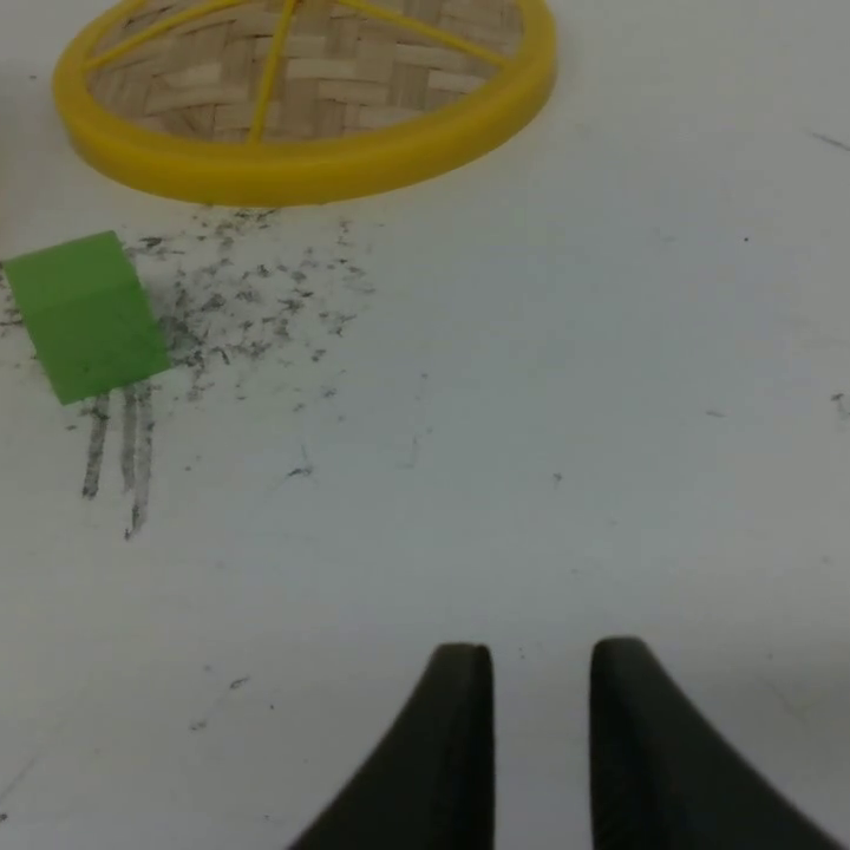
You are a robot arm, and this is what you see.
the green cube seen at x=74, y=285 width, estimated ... 1.3in
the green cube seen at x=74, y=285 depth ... 11.5in
